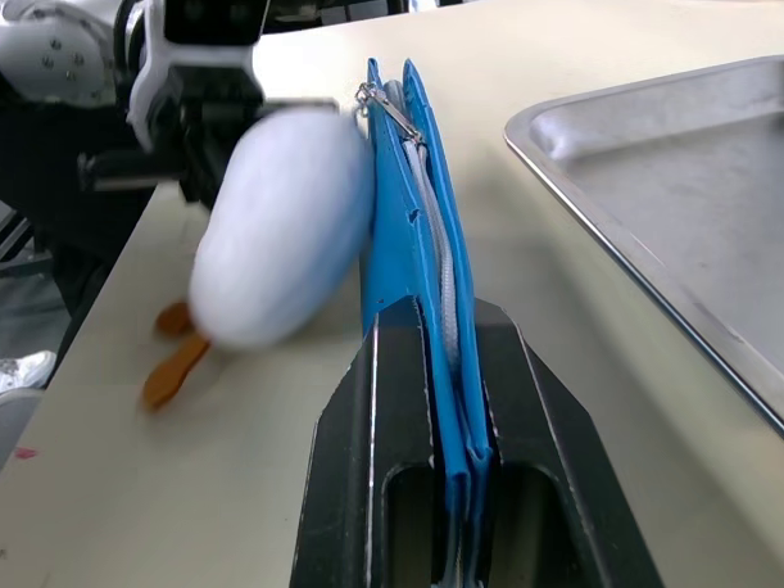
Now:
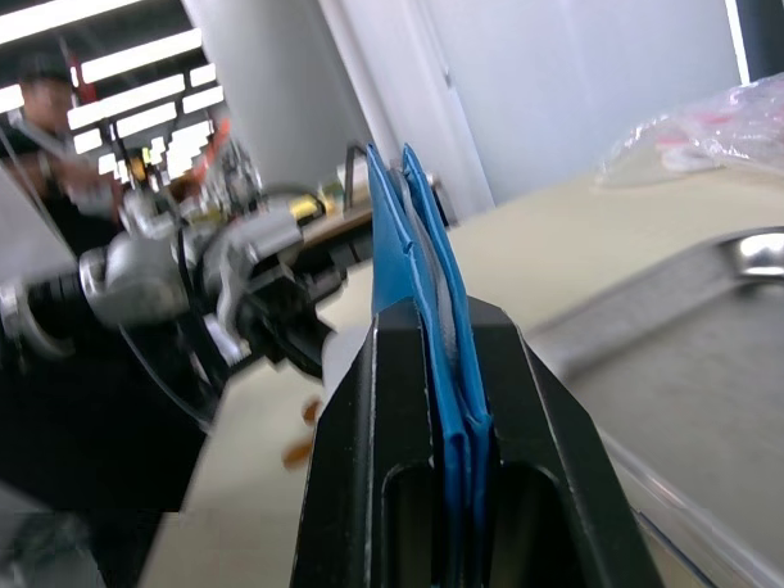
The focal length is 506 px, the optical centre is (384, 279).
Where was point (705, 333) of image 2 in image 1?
[734, 148]
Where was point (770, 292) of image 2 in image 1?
out of view
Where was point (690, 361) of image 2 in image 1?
[711, 170]
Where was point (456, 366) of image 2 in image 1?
on the gripper
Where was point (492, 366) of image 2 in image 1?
on the gripper
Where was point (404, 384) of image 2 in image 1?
on the gripper
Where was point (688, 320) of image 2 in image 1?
[719, 133]
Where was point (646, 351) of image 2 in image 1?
[666, 152]
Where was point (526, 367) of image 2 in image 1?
on the gripper
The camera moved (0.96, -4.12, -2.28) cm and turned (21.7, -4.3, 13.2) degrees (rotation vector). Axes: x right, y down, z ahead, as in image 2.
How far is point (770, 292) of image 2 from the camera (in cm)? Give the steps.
Same point in image 1: out of view, so can't triangulate
Estimated depth ≈ 28.4 cm
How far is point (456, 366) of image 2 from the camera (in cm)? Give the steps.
Same point in image 1: it moves with the camera, so can't triangulate
Estimated depth ≈ 6.9 cm
